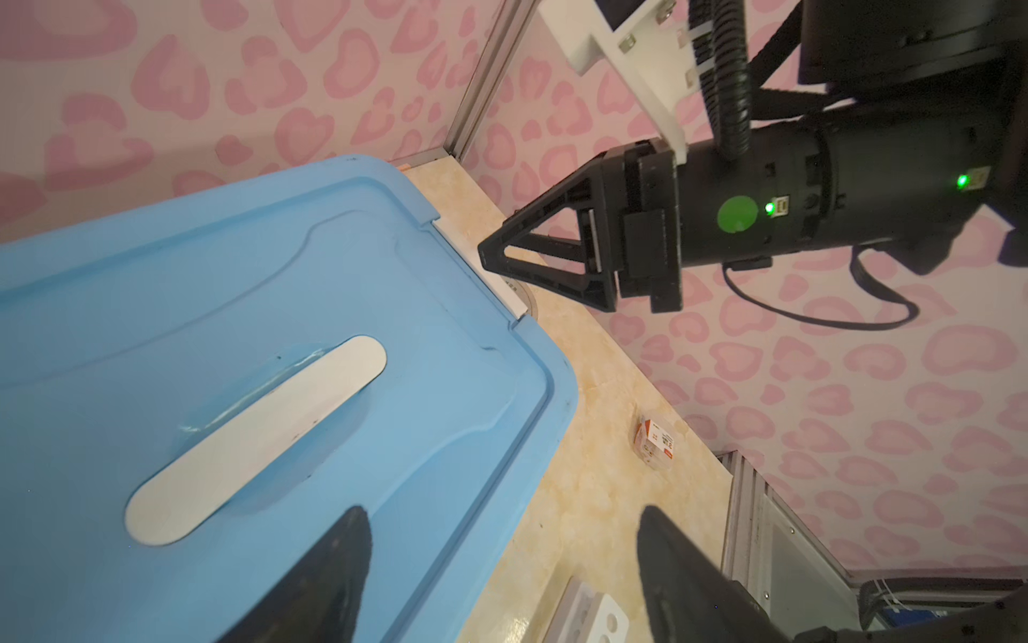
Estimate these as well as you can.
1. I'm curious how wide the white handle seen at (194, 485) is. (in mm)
~24mm
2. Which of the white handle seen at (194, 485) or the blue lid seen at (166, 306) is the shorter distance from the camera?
the white handle
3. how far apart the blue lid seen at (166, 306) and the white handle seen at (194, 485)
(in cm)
~7.8cm
